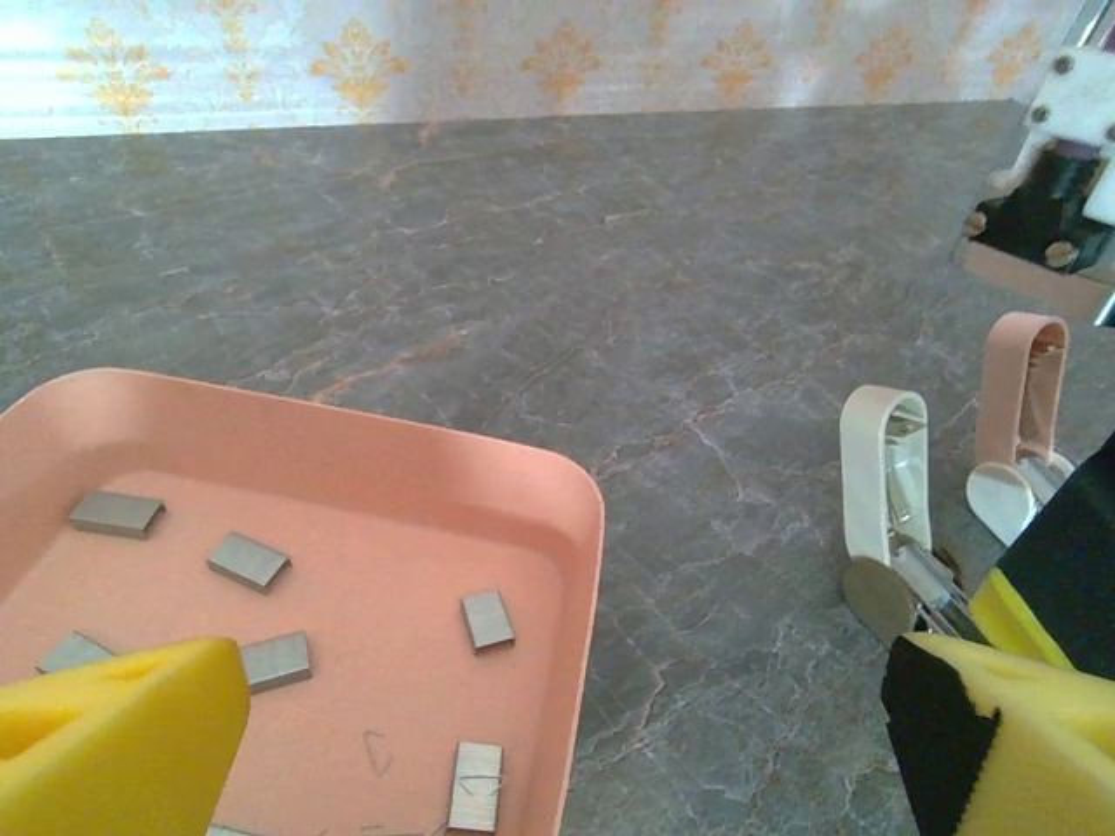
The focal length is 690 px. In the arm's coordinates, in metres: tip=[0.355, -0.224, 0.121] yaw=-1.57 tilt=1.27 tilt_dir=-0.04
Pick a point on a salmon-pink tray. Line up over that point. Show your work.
Salmon-pink tray: at (554, 523)
Going straight down, the gripper lands: below the image
Offset right in the image ≈ 0.009 m
Offset up in the image ≈ 0.095 m
Image right, in the arm's axes = (cos(yaw), sin(yaw)) = (cos(-1.57), sin(-1.57)) = (0.001, -1.000)
Image up, in the arm's axes = (-sin(yaw), cos(yaw)) = (1.000, 0.001)
Move = offset right × image right + offset up × image up = 0.009 × (0.001, -1.000) + 0.095 × (1.000, 0.001) = (0.095, -0.009) m
New position = tip + move = (0.355, -0.224) + (0.095, -0.009) = (0.450, -0.233) m
Length of the move = √(0.095² + (-0.009)²) = 0.095 m
Lined up to begin with (within 0.02 m)? 0.095 ≥ 0.02, so no
